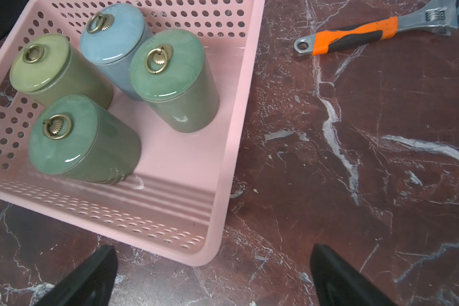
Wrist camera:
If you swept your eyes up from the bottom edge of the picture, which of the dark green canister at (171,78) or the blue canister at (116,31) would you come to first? The dark green canister
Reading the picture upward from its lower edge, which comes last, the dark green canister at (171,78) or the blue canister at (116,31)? The blue canister
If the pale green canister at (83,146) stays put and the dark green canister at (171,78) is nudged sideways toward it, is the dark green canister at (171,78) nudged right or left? Left
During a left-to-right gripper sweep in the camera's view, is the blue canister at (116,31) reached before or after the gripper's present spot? Before
